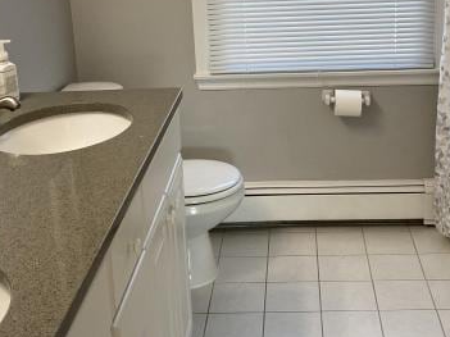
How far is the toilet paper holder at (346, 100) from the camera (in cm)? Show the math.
Edges: (322, 100), (371, 100)
Real size ≈ 20.5 cm
Size in pixels = 371 - 322 = 49 px
Focal length ≈ 770 px
Distance from the camera = focal length · real size / size in pixels = 770 · 20.5 / 49 = 322.1 cm
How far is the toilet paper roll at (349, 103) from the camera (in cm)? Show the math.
Edges: (333, 103), (366, 103)
Real size ≈ 13.6 cm
Size in pixels = 366 - 333 = 33 px
Distance from the camera = focal length · real size / size in pixels = 770 · 13.6 / 33 = 317.3 cm
